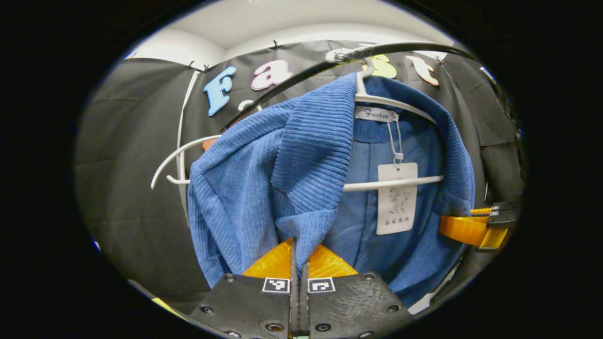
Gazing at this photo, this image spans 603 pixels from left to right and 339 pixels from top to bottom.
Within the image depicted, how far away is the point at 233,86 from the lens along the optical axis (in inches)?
23.18

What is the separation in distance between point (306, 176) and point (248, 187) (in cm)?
4.5

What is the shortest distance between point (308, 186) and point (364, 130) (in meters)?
0.089

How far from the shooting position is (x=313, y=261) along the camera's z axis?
91 mm

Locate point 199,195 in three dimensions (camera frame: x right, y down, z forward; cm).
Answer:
(-9.5, 2.4, 11.6)

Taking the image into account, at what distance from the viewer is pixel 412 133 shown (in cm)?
12.8

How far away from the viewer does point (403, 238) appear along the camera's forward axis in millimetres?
133

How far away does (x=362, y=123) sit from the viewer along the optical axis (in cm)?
13.4

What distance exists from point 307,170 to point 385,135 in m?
0.096

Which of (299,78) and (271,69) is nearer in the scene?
(299,78)

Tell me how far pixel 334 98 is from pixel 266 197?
4.02 inches

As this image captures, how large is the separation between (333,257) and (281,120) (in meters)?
0.126

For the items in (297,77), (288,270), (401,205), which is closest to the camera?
(288,270)

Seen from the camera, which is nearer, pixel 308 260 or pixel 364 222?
pixel 308 260

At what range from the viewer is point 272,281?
0.060 meters

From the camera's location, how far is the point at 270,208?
0.116m

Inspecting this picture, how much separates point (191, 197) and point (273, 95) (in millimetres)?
211

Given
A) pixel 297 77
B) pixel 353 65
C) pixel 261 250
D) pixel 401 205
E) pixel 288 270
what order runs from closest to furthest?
pixel 288 270
pixel 261 250
pixel 401 205
pixel 297 77
pixel 353 65

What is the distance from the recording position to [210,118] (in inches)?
24.25

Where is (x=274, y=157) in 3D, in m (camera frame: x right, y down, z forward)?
(-0.021, -0.014, 0.113)

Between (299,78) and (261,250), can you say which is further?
(299,78)

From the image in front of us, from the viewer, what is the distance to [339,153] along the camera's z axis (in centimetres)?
9.6

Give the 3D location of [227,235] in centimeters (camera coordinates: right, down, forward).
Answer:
(-6.6, 6.3, 11.3)
